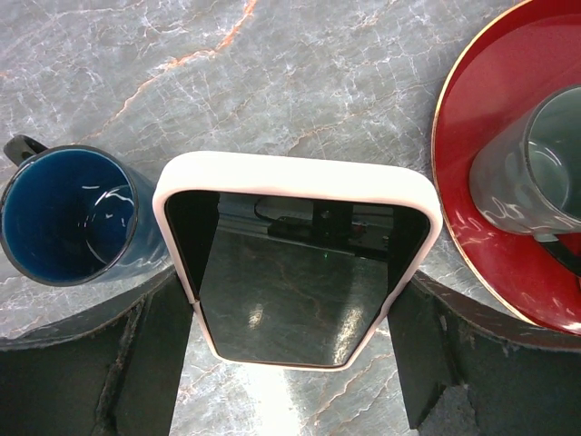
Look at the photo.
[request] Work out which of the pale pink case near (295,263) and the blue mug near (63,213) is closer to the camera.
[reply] The pale pink case is closest.
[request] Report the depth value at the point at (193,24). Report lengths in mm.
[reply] Maybe 325 mm.
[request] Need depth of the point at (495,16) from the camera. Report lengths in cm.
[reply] Depth: 31.8 cm.
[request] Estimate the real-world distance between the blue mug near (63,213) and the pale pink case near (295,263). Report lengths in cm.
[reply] It's about 23.1 cm.
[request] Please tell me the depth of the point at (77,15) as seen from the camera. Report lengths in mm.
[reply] 330 mm.
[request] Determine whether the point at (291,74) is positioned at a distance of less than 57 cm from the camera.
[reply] yes
